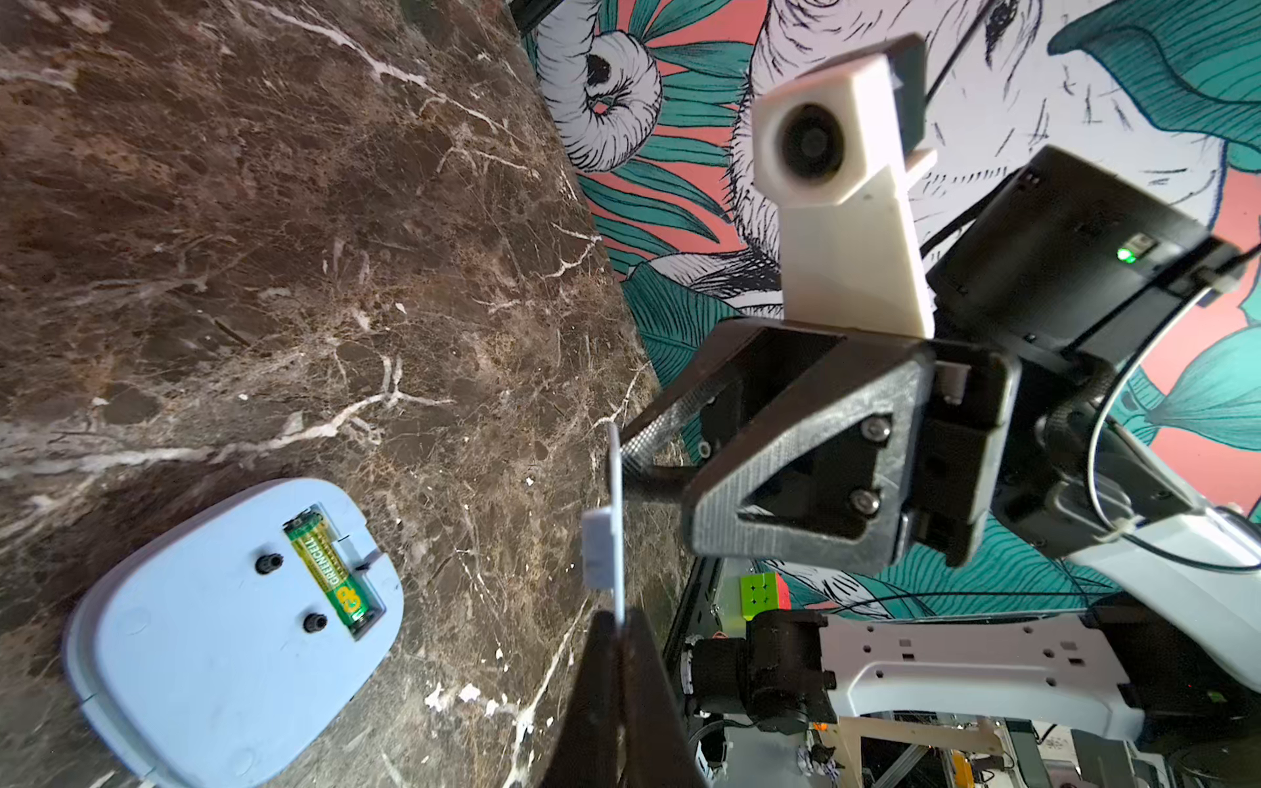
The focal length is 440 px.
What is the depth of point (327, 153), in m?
0.291
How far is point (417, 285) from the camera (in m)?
0.323
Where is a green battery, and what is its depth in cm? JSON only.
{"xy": [330, 576], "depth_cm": 19.1}
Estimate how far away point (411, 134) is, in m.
0.360
